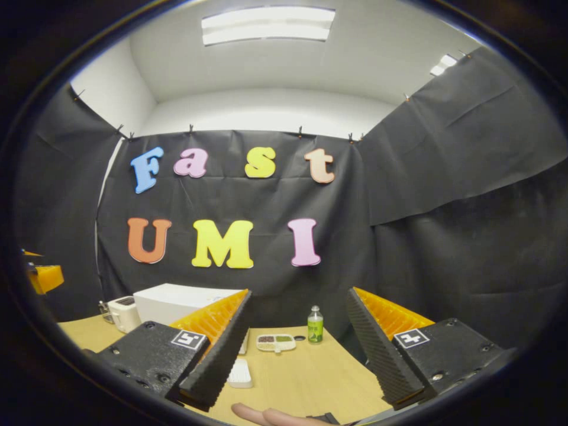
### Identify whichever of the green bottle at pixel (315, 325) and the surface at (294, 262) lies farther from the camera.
the surface at (294, 262)

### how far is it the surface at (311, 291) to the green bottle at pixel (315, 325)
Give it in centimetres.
37.4 centimetres

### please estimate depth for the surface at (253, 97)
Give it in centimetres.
188.1 centimetres

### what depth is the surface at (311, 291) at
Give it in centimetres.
99.0 centimetres

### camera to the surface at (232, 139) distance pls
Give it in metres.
1.225 metres

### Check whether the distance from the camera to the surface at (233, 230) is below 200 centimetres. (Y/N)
Y

